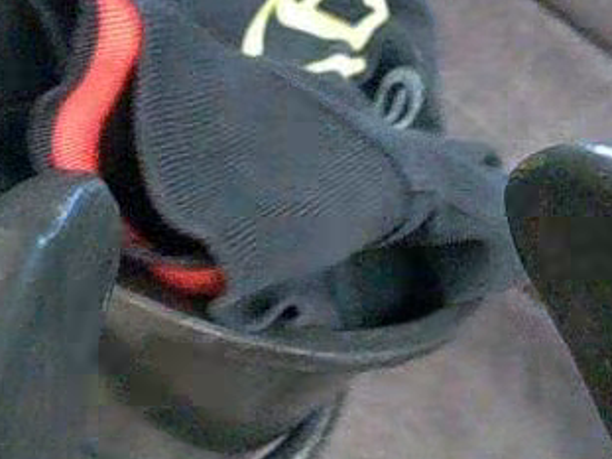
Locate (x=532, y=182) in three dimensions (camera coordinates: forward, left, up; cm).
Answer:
(10.2, -2.7, 0.6)

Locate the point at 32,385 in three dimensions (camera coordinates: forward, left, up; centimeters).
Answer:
(6.5, 2.3, -1.3)

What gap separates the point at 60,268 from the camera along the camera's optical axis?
0.073 m

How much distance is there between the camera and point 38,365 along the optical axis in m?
0.066

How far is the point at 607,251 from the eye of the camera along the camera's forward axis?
91mm

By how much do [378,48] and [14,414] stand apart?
0.909 ft

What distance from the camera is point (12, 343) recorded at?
6.2 centimetres

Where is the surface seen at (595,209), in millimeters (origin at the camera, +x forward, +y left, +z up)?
(90, -30, 2)

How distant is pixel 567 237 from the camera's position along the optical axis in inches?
3.79

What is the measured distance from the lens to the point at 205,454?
258mm

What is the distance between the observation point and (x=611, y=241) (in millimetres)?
89

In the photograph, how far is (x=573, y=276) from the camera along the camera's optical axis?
0.321ft

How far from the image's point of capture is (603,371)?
94 millimetres
